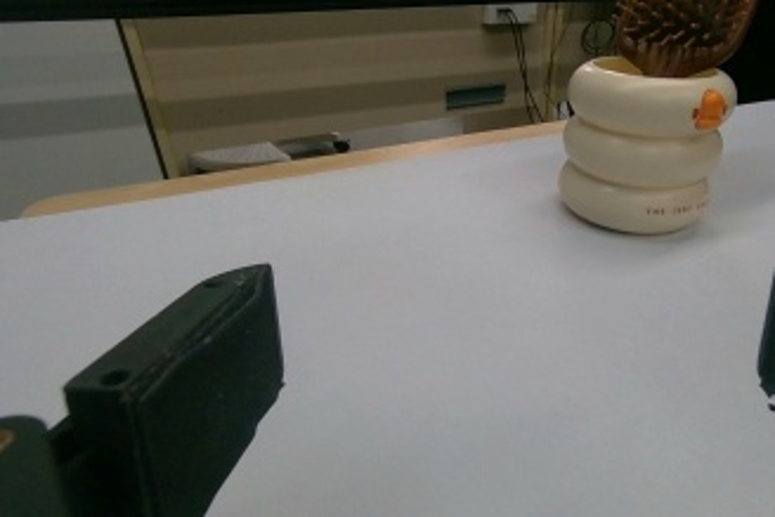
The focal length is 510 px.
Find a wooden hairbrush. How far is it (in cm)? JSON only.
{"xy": [686, 8], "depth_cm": 31.6}
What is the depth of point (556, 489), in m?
0.177
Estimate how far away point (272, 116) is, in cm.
138.3
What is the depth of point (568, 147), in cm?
34.0
